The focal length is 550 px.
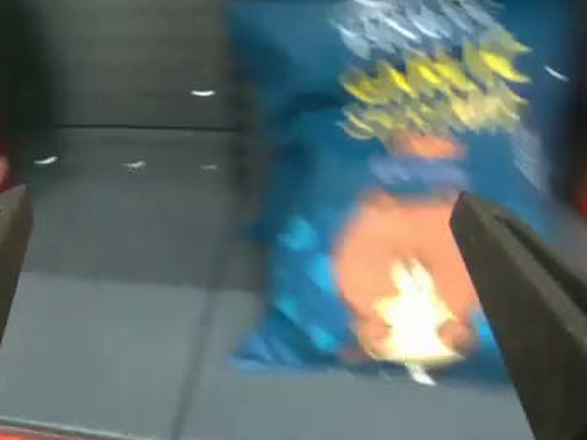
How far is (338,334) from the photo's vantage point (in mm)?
331

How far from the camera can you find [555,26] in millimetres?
307

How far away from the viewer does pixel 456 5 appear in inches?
11.90

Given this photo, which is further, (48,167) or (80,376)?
(48,167)

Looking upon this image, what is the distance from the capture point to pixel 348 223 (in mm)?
319

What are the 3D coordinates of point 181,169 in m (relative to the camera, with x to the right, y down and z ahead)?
(-0.106, -0.048, 0.509)

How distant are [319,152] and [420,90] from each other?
0.208ft

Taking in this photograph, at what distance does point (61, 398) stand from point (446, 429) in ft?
0.744

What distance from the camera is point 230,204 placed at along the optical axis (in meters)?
0.473

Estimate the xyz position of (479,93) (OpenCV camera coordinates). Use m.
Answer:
(0.097, -0.067, 0.310)

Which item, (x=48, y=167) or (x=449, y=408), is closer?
(x=449, y=408)

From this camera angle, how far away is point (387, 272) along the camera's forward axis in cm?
31.8

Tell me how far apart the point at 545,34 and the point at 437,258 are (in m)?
0.129

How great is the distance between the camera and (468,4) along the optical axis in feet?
0.993

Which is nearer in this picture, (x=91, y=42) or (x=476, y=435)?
(x=476, y=435)

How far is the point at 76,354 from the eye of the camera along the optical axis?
1.146ft

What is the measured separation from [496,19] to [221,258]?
0.239 metres

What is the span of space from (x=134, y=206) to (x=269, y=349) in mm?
199

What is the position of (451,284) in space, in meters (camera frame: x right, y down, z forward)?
(0.084, 0.035, 0.318)

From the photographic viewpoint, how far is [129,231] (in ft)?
1.464

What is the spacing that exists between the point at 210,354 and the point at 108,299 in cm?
9.3
